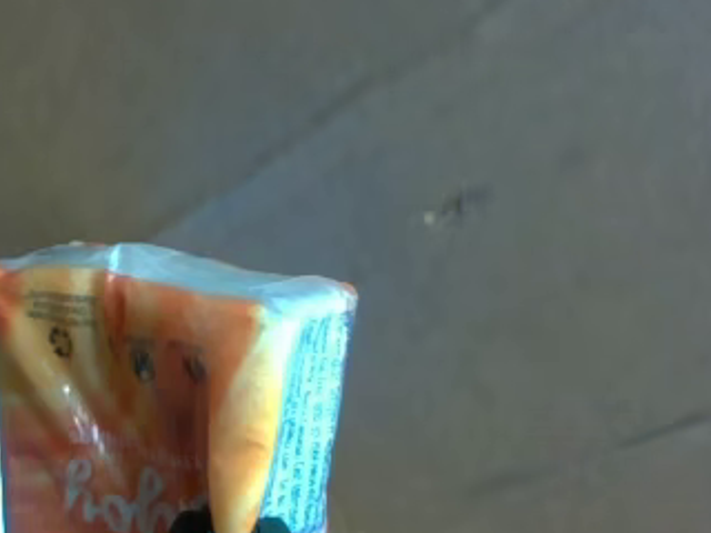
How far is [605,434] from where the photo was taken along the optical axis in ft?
0.81

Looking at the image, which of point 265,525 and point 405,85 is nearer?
point 265,525

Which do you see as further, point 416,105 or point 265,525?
point 416,105

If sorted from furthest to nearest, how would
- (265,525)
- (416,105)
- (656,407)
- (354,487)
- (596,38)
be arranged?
(354,487)
(656,407)
(416,105)
(596,38)
(265,525)

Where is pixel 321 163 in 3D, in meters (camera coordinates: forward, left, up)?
(0.232, 0.012, 0.033)

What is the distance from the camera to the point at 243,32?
220 millimetres

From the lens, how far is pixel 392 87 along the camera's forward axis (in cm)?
21.6

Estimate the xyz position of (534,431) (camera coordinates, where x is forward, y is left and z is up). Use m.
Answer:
(0.254, -0.059, -0.056)

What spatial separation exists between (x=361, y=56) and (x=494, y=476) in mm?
153

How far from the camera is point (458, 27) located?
20.4 centimetres

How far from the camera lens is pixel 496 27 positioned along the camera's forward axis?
201 millimetres

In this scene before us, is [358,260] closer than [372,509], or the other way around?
[358,260]

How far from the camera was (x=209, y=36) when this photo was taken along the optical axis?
22.3 centimetres

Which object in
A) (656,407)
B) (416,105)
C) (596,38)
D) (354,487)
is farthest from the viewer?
(354,487)

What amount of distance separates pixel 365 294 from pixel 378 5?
0.09 metres

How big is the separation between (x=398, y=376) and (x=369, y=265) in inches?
1.70

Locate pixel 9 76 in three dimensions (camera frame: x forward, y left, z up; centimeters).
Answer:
(24.4, 12.3, 6.8)

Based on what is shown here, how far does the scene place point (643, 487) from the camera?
0.25 m

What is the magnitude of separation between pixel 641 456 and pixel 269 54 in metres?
0.17

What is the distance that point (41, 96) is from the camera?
0.803 ft

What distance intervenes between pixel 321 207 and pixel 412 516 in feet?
0.42

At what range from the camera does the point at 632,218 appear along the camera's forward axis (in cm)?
21.5

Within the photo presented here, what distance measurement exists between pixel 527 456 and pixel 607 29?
140mm
